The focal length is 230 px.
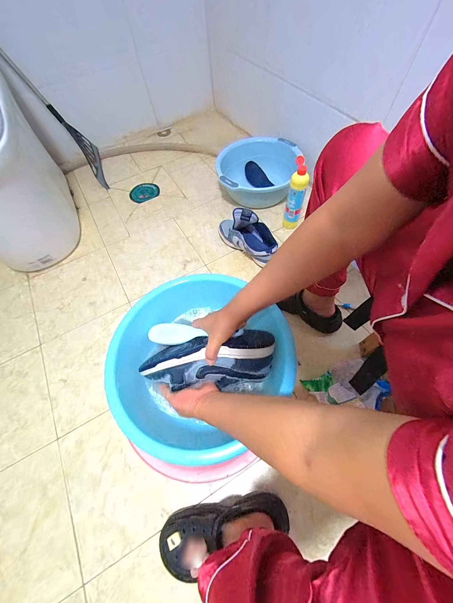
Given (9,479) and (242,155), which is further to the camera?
(242,155)

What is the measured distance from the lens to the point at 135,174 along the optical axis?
1.184 metres

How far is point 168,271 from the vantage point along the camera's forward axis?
2.930 feet

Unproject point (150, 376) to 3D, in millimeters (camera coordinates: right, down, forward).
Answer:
(-149, 148, 462)

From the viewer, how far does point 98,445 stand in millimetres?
617

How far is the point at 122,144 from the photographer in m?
1.278

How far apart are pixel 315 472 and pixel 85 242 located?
1.077 meters

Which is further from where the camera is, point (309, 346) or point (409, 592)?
point (309, 346)

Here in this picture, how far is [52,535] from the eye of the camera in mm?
526

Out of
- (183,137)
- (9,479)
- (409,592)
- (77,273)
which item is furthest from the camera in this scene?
(183,137)

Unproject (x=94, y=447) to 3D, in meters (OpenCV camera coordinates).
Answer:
(-0.346, 0.383, 0.615)

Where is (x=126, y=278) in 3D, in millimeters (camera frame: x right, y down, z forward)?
(-376, -87, 878)

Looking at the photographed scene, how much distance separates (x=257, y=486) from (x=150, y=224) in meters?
0.977

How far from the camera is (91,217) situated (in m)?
1.061

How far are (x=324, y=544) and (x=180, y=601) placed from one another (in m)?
0.320

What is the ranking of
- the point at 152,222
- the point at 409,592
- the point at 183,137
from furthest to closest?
1. the point at 183,137
2. the point at 152,222
3. the point at 409,592

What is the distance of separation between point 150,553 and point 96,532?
133 millimetres

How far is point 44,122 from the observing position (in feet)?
3.061

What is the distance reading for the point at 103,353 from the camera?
0.746 metres

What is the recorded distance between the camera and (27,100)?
847mm

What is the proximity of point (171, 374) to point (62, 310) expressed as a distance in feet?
1.993

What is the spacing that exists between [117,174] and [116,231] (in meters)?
0.392

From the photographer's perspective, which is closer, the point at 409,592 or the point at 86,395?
the point at 409,592
